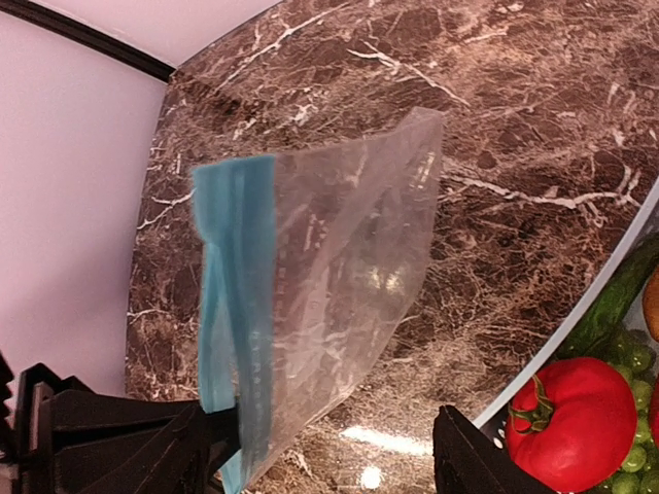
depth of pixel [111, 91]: 23.7 inches
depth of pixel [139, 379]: 20.7 inches
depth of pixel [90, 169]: 22.5 inches
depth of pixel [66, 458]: 3.4 inches
